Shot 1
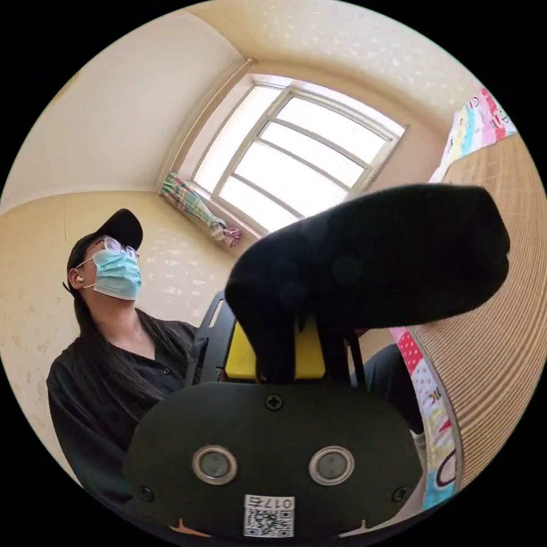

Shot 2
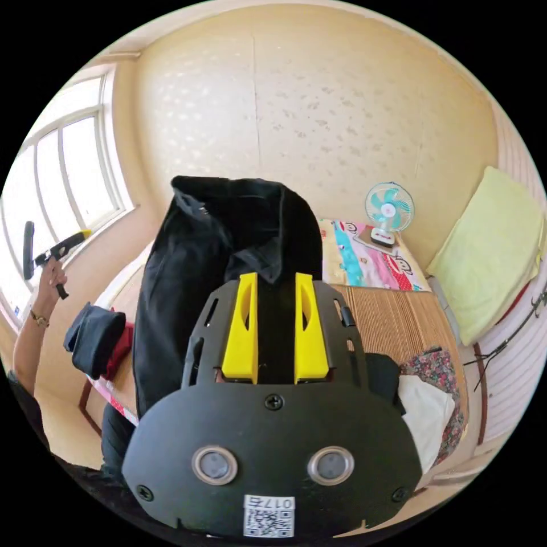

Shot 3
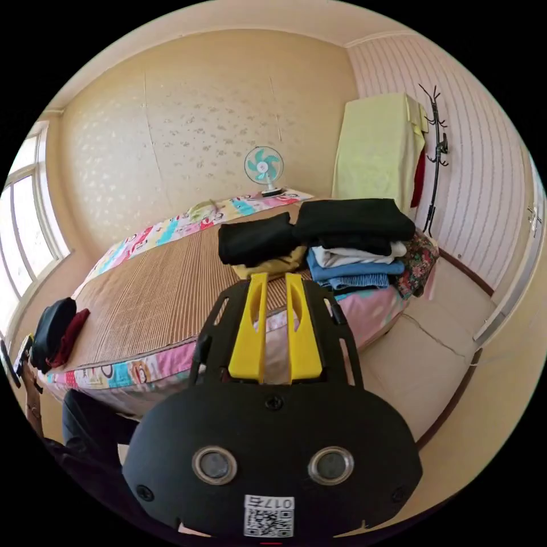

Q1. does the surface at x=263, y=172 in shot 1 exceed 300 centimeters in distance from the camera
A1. no

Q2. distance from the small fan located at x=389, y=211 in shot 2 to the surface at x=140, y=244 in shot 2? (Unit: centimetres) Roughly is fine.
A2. around 245 centimeters

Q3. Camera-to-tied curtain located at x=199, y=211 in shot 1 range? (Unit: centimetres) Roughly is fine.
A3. around 160 centimeters

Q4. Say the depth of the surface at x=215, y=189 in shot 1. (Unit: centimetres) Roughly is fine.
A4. around 187 centimeters

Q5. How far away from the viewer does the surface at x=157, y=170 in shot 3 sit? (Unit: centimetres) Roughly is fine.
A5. around 112 centimeters

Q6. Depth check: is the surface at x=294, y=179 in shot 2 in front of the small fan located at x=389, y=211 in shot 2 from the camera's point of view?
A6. no

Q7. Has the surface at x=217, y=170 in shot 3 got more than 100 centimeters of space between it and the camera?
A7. yes

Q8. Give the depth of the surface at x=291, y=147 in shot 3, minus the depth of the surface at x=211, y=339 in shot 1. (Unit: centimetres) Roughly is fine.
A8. 132 centimeters

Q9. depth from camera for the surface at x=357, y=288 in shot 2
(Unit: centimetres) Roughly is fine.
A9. around 82 centimeters

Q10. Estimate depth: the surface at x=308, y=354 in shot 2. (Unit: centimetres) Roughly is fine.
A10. around 7 centimeters

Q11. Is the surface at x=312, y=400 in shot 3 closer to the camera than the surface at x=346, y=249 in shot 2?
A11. yes

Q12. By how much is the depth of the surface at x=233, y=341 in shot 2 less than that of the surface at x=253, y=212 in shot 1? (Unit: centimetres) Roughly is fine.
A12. 172 centimeters

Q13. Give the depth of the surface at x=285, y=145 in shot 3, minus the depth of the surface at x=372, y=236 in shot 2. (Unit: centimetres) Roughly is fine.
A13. 20 centimeters

